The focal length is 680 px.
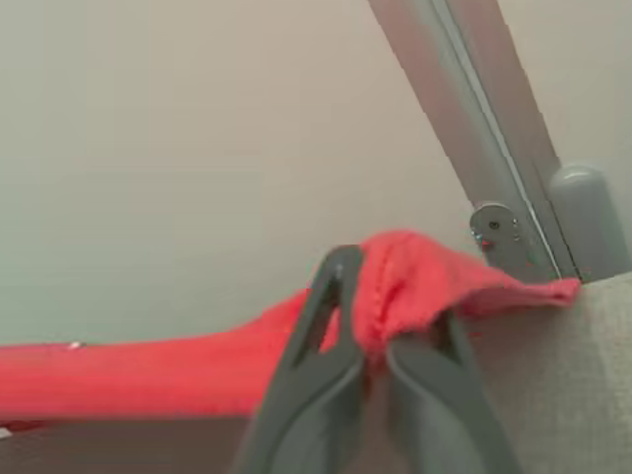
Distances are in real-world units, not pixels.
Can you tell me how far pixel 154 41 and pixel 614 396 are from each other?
0.39 metres

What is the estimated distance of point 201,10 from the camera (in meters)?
0.45

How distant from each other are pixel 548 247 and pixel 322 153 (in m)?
0.19

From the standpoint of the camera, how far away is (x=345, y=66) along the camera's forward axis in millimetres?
455

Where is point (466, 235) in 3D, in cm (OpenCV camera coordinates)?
(11.7, -0.1, 52.0)

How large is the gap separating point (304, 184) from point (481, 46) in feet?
0.55

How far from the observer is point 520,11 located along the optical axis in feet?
1.36

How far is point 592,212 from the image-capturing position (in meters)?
0.49

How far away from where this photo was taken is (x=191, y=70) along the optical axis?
0.48 metres

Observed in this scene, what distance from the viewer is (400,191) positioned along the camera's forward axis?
50.6cm

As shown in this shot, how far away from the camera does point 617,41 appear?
0.41m

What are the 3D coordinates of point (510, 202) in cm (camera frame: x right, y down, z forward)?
(14.6, -2.5, 49.9)

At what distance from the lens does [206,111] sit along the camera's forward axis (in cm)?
49.5

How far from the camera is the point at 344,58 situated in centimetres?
45.1

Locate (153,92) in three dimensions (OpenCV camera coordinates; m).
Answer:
(-0.118, -0.105, 0.494)

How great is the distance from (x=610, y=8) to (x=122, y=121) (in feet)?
1.15

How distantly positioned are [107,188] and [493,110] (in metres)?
0.31
